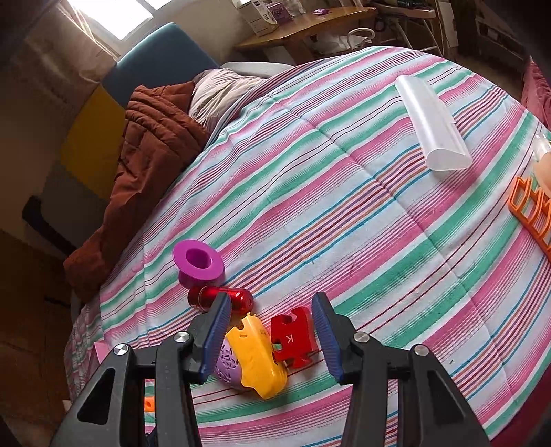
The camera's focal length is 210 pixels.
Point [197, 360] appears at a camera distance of 68 mm.
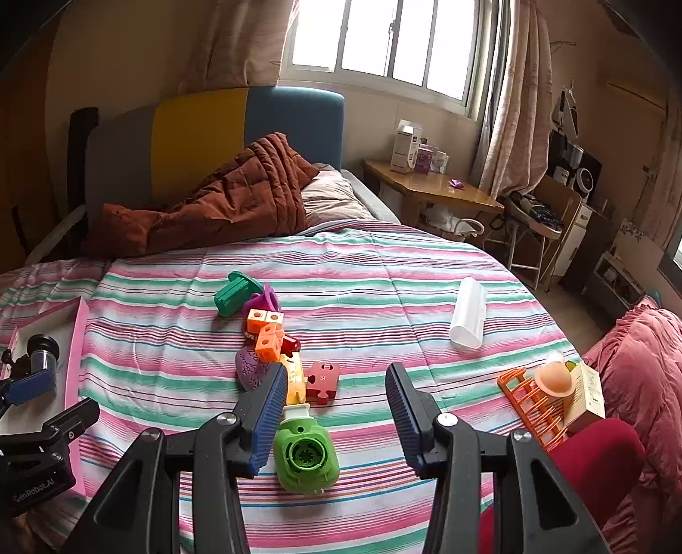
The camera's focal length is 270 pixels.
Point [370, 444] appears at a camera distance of 214 mm.
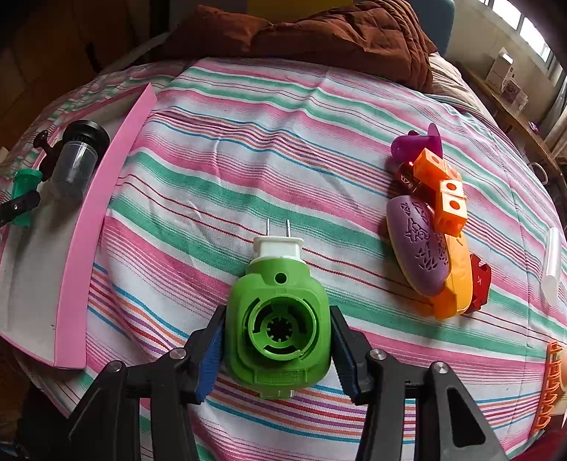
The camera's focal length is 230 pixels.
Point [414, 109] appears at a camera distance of 242 mm.
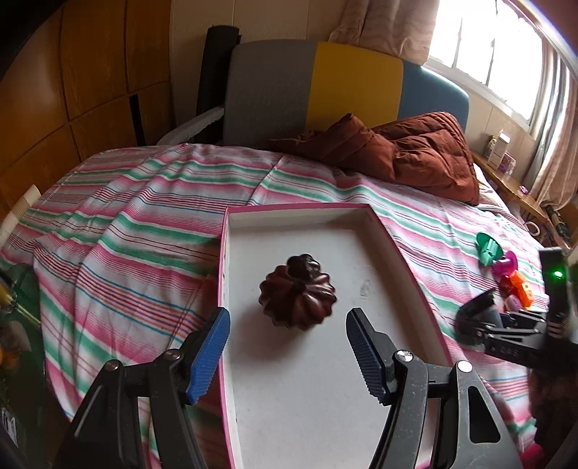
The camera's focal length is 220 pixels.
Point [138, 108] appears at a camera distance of 738 mm.
